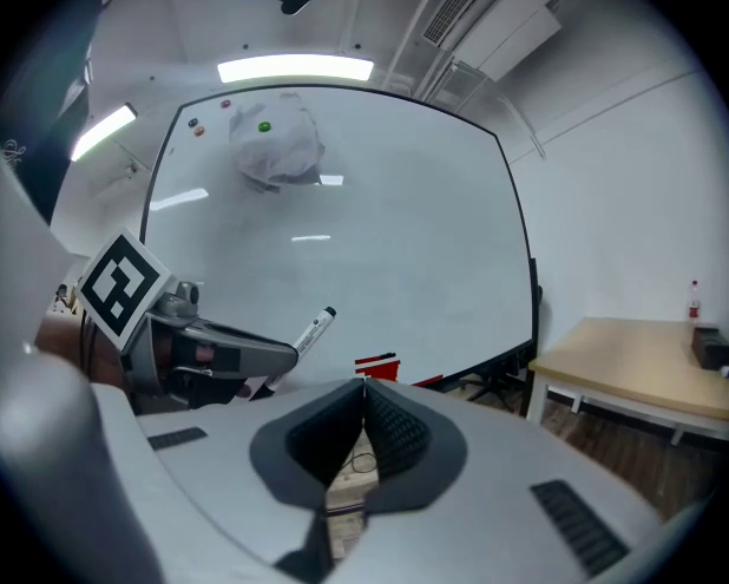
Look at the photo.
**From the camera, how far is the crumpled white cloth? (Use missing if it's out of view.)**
32.5 cm

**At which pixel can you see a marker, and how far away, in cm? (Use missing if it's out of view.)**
(314, 329), 18.5 cm

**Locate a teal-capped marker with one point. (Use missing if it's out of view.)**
missing

